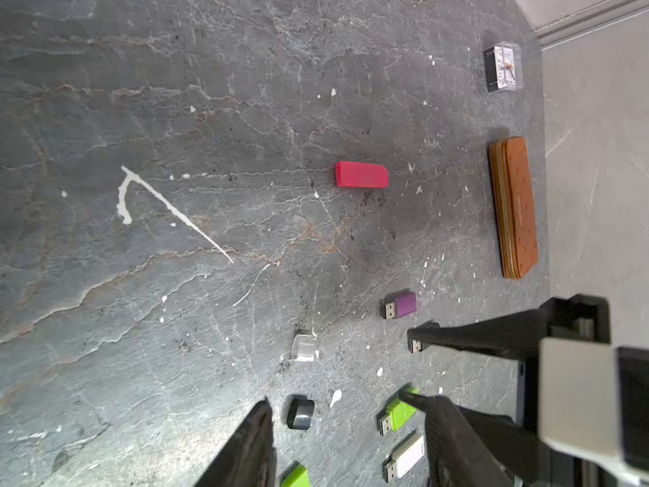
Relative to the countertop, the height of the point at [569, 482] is fifteen centimetres.
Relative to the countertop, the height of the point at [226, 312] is zero centimetres.
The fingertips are twelve centimetres off the countertop.
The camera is eighteen centimetres above the countertop.
